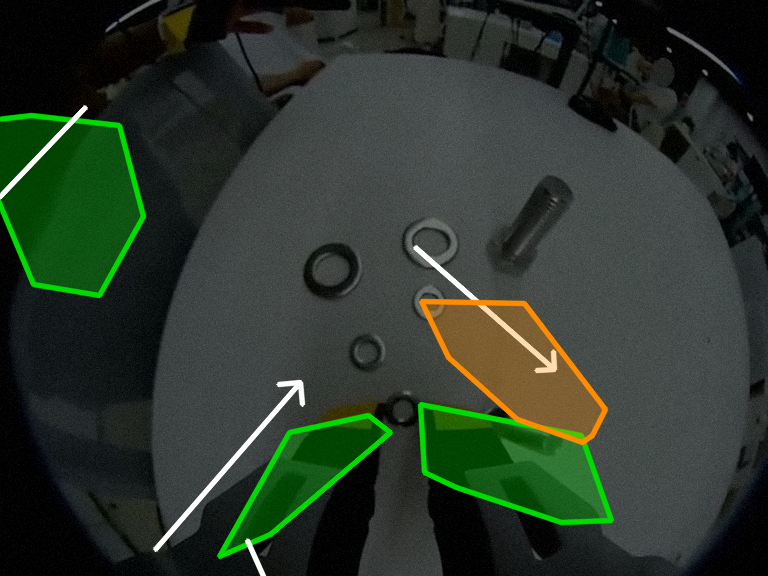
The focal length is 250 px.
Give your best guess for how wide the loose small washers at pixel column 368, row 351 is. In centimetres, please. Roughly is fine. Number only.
2
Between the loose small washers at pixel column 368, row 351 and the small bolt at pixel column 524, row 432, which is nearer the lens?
small bolt
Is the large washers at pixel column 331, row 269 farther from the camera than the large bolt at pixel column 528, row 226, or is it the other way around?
large washers
